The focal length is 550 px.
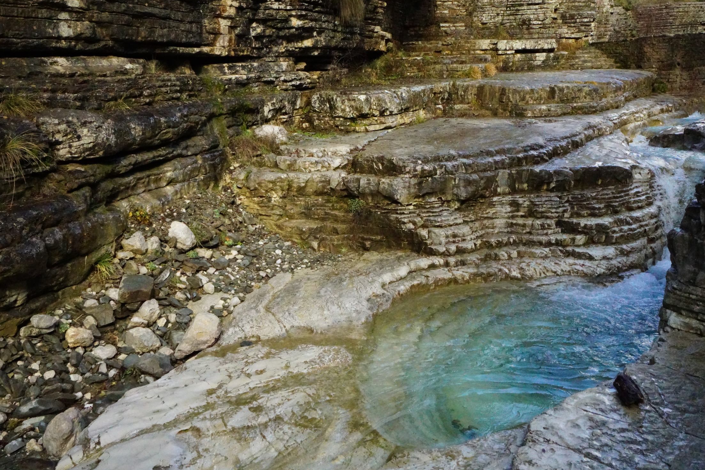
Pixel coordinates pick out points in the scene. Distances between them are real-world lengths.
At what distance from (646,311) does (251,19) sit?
6.20 m

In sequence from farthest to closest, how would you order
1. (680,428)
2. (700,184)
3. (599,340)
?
(599,340) → (700,184) → (680,428)

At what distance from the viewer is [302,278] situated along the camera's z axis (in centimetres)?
567

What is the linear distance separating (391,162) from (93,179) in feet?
10.4

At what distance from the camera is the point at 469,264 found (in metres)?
5.92

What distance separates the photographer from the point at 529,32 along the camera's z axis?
12776 mm

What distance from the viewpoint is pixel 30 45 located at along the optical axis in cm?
528

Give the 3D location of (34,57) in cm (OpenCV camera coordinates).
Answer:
(-311, -173, 537)

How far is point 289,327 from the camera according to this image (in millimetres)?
4925

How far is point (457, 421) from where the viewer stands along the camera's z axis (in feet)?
12.6

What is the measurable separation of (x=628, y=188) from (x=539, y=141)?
1.23 m

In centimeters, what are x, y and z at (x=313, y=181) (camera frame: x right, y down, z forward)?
(-47, -64, 660)

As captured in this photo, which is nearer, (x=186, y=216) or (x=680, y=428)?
(x=680, y=428)

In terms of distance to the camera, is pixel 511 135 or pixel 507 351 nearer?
pixel 507 351

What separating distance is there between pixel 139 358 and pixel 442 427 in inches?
99.3

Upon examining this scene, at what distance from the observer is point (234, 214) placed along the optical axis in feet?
21.7

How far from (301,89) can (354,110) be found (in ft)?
3.65

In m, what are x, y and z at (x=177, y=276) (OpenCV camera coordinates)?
(-1.74, 0.41, 5.48)

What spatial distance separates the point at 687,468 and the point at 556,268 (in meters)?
3.43

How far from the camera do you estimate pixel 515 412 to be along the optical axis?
3901 mm

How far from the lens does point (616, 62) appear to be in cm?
1270

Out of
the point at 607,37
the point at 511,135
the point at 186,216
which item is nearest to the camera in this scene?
the point at 186,216

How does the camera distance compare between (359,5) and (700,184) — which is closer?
(700,184)
